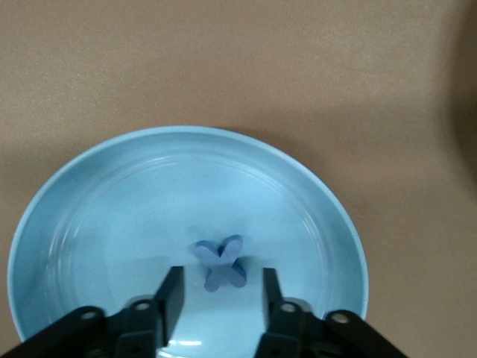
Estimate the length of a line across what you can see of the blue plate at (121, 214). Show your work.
True size ≈ 17.8 cm
Edges: (13, 242), (359, 242)
Apparent size = 359 − 13 = 346 px
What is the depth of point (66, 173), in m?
0.140
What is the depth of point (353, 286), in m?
0.162
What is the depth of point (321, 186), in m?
0.141
